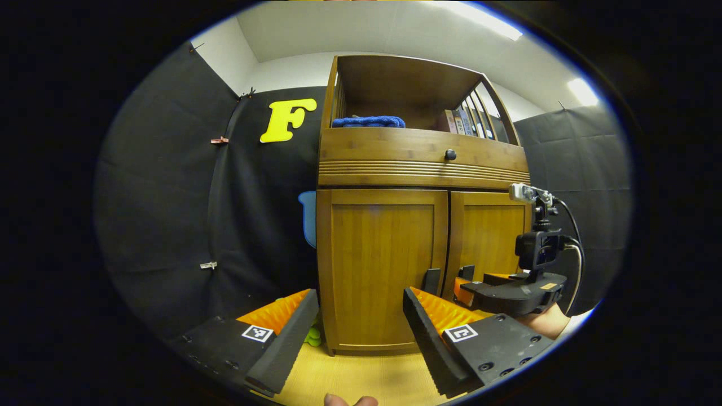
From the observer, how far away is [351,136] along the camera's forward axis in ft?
1.236

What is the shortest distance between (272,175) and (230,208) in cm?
30.3

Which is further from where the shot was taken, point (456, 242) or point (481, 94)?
point (481, 94)

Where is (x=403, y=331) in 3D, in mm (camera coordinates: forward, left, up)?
(356, -112, -376)

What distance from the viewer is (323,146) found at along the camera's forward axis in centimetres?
37.4

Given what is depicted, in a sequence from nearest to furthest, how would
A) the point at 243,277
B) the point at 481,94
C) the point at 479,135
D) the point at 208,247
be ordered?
the point at 479,135, the point at 208,247, the point at 243,277, the point at 481,94

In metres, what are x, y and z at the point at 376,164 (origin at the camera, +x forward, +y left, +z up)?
(0.367, -0.034, 0.099)

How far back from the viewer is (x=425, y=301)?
0.378ft

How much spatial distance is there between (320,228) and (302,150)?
1.985ft

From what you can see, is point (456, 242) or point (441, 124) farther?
point (441, 124)

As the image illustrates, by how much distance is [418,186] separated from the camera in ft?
1.192

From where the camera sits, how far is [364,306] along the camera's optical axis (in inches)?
14.19

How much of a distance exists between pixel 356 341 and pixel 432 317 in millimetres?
440

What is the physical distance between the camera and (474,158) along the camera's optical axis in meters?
0.354

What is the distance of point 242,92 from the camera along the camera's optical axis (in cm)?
78.2

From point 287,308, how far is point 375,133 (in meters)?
0.392

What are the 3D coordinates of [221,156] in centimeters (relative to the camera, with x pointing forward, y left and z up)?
(72.3, 74.2, 30.2)

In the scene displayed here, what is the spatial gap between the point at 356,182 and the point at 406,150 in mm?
138

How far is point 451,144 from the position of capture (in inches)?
14.26

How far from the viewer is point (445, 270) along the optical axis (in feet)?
1.176

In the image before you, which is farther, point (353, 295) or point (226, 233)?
point (226, 233)

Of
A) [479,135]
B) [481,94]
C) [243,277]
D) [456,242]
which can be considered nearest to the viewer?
[456,242]

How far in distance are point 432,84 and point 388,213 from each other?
0.695 metres
